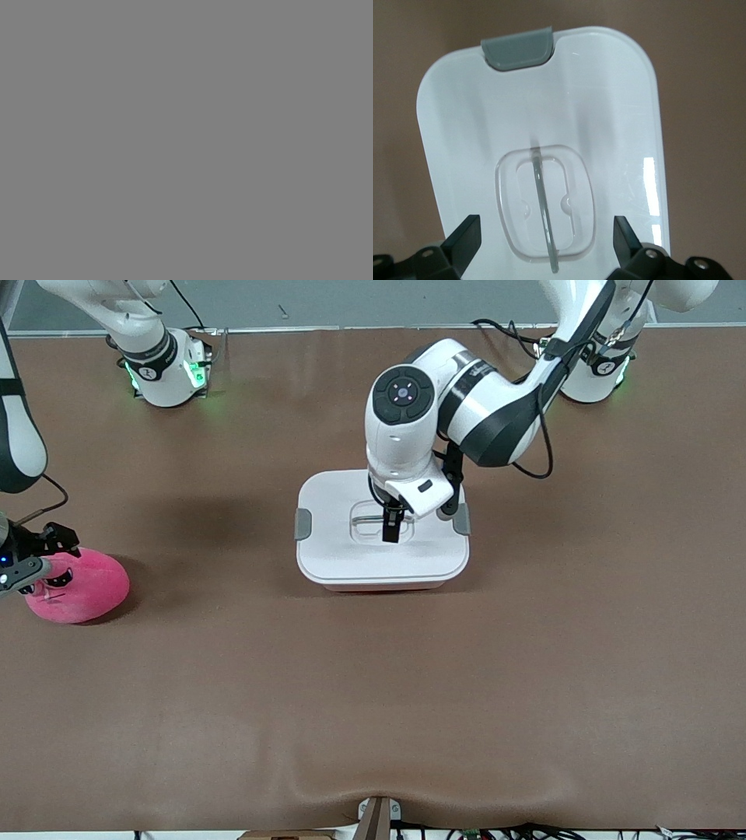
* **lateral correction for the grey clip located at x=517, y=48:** left
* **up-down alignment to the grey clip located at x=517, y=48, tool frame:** up by 0.140 m
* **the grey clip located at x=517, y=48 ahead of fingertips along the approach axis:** 0.042 m
